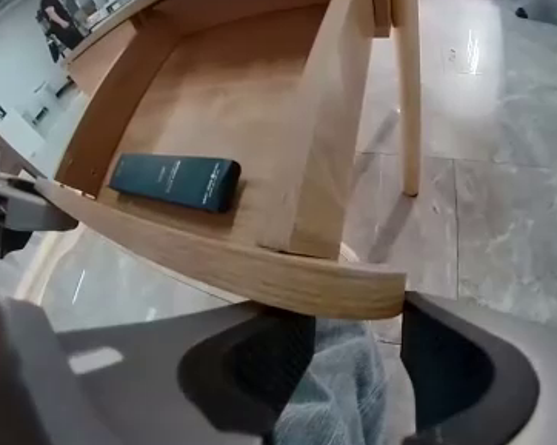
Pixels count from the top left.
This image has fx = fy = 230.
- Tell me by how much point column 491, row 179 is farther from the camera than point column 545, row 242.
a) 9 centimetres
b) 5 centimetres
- a
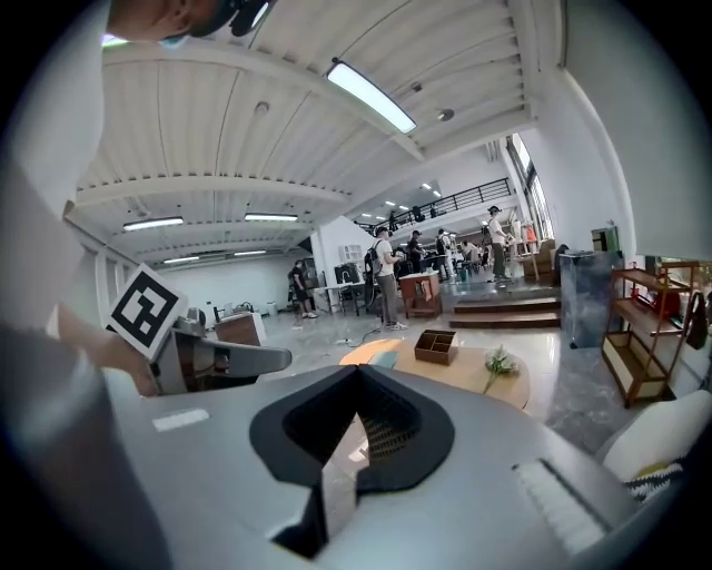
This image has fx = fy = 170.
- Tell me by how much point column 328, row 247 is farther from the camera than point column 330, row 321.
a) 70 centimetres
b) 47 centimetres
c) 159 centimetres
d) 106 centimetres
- d
